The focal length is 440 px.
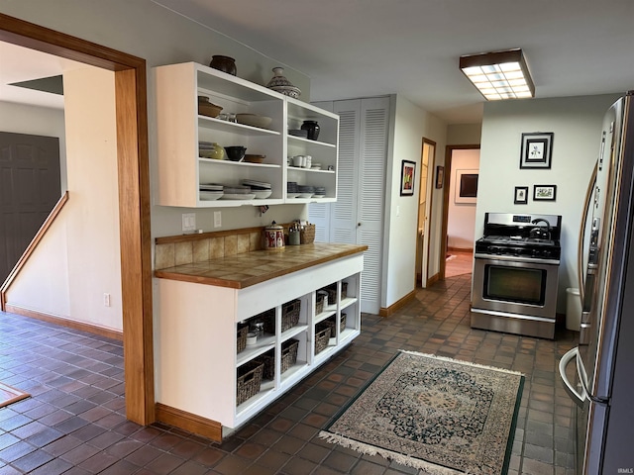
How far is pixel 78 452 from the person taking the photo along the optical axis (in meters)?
2.29

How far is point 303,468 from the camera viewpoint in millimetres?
2195

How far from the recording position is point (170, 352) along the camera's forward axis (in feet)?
8.38

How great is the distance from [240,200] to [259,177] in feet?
1.53

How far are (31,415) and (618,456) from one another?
3.04m

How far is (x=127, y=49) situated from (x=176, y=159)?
23.9 inches

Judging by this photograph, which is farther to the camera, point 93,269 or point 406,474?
point 93,269

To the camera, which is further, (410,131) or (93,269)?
(410,131)

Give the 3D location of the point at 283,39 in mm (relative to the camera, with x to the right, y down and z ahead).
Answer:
(-224, -1338, 2936)

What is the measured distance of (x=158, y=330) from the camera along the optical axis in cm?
257

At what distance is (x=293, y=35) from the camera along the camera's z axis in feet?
9.36

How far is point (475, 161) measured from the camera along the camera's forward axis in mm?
9219

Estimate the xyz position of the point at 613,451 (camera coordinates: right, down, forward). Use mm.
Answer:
(1095, 791, 1607)

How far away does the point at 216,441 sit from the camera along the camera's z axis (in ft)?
7.89

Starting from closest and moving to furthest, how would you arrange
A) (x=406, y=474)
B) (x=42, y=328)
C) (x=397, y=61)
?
(x=406, y=474), (x=397, y=61), (x=42, y=328)

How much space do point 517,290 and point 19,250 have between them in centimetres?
586

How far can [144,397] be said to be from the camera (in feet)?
8.33

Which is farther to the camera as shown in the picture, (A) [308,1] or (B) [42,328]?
(B) [42,328]

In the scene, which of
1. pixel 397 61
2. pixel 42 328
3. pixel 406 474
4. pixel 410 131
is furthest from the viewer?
pixel 410 131

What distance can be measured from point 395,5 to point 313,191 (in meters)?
1.62

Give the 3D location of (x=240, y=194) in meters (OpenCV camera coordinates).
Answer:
(-0.49, -0.28, 2.79)

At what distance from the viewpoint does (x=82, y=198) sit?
13.0 ft

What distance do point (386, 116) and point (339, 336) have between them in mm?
2416
